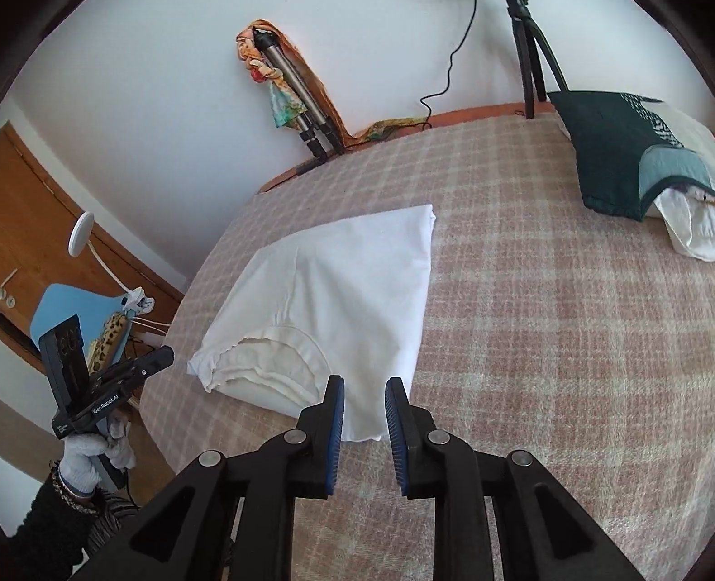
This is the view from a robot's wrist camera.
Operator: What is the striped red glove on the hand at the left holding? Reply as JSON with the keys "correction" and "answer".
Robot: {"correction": "The glove is plain and light grey or white, not striped red.", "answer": "a black gripper device"}
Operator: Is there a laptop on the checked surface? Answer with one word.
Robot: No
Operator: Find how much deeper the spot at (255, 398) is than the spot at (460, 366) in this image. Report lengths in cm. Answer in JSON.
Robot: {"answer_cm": 5.8}
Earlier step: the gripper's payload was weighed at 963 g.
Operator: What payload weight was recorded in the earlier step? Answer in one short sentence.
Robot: The recorded payload weight was 963 g.
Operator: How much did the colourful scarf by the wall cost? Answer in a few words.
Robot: Can't tell from the photo.
